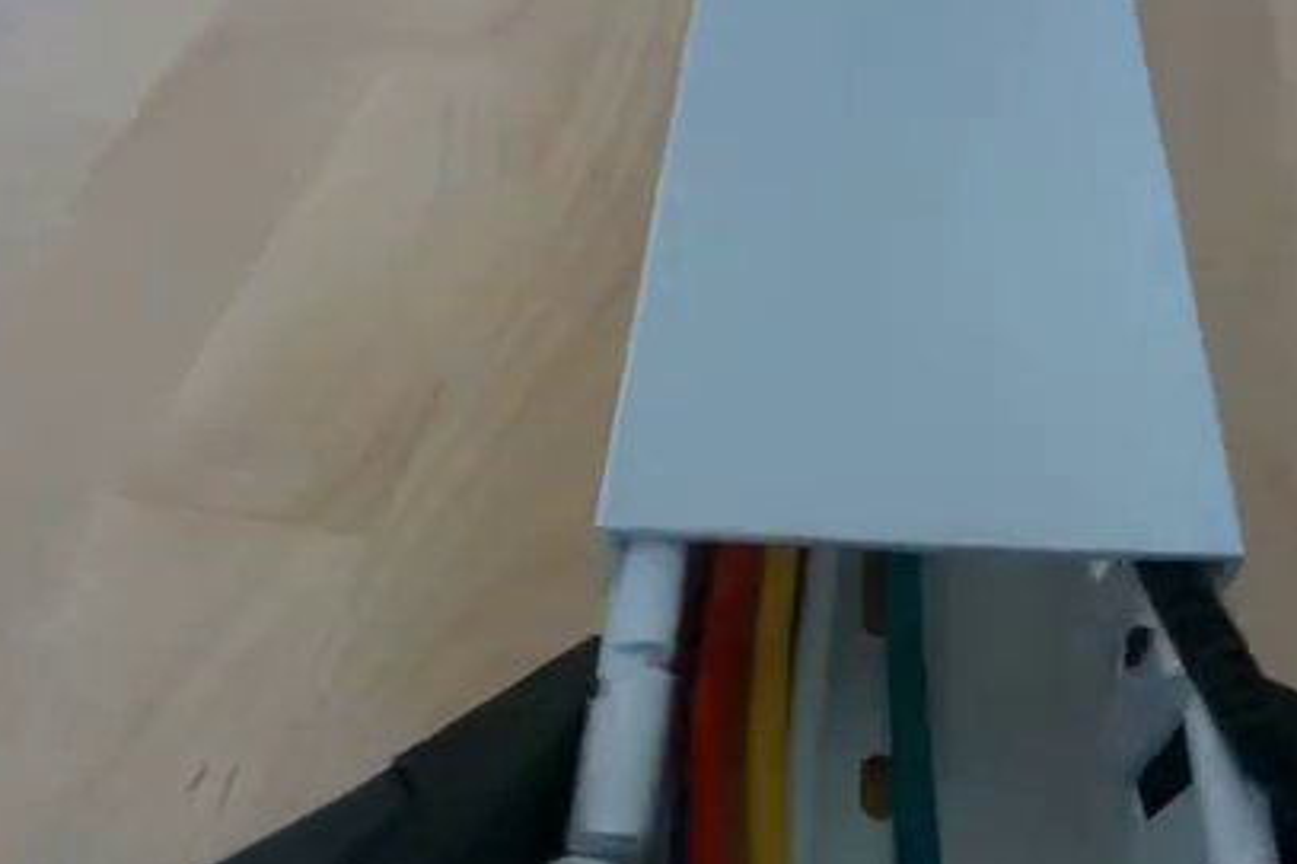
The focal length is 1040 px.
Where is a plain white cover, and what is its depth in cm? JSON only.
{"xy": [922, 365], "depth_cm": 9.1}
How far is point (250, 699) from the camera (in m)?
0.126
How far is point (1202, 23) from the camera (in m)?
0.198
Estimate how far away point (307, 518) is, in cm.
14.1
